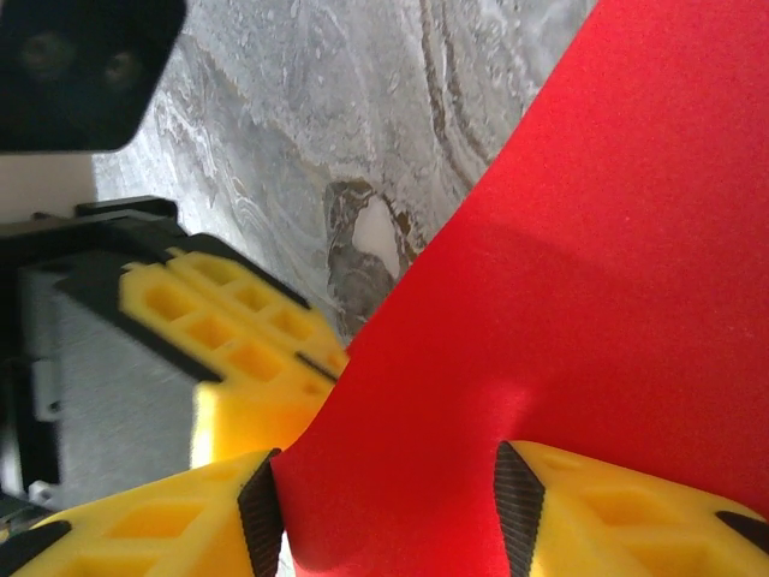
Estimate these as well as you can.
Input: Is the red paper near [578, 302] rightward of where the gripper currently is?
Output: yes
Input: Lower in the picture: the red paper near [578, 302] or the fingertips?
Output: the fingertips
